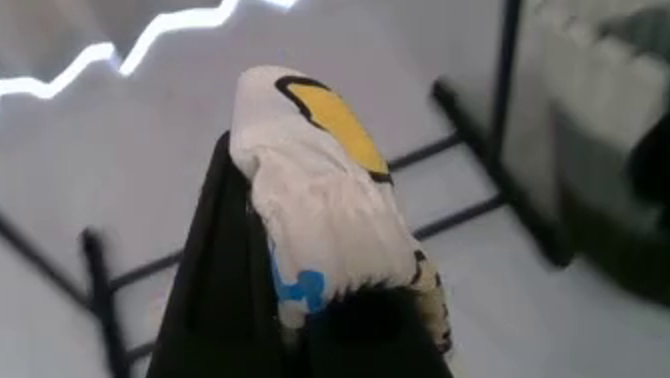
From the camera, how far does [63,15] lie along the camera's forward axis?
1380 mm

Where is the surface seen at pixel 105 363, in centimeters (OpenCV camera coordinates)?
(-38.5, 29.5, 105.3)

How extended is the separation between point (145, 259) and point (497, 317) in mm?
598

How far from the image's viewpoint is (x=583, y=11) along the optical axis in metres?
0.91

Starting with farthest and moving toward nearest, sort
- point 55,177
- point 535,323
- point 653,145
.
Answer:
point 55,177, point 535,323, point 653,145

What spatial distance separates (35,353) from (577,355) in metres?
0.86

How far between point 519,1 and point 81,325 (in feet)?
2.81

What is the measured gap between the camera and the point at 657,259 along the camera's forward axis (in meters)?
0.95

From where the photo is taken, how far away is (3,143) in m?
1.33

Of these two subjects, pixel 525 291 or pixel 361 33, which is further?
pixel 361 33

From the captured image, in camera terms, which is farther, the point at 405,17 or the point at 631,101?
the point at 405,17

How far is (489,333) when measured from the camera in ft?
3.45

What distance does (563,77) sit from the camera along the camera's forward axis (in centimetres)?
82.6

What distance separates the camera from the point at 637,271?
100.4cm

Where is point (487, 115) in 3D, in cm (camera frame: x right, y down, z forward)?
(27.1, -13.6, 126.7)

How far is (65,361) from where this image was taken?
1.06 meters

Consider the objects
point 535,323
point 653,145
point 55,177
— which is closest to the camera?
point 653,145

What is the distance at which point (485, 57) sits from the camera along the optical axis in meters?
1.34

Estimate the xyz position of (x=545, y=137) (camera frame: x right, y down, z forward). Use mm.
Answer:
(357, -92, 1226)

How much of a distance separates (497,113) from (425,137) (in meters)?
0.21

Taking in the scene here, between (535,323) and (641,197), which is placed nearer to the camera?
(641,197)

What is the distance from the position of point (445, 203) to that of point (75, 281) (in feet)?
2.22

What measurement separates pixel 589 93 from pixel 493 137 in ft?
1.04
